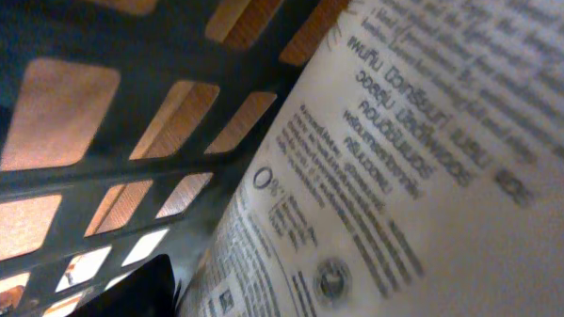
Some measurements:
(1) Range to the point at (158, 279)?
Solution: 85 mm
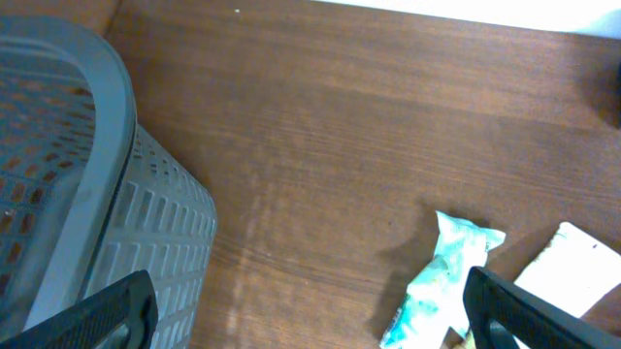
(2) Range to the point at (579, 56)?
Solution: 445 mm
